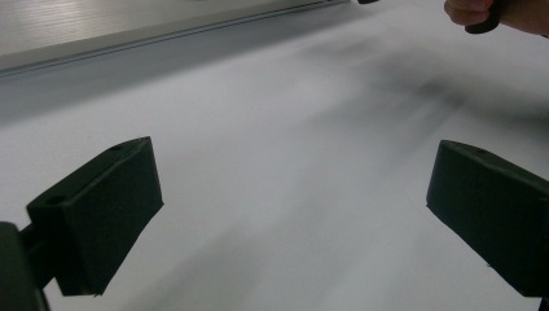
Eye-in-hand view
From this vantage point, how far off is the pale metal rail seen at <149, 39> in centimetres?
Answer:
About 22.6 cm.
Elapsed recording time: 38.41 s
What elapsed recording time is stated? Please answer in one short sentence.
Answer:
The stated elapsed recording time is 38.41 s.
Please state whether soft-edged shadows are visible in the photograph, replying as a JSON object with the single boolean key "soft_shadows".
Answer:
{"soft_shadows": true}
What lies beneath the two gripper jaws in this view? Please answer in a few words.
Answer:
A plain white surface.
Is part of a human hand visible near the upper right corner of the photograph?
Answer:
Yes, part of a human hand is visible there.
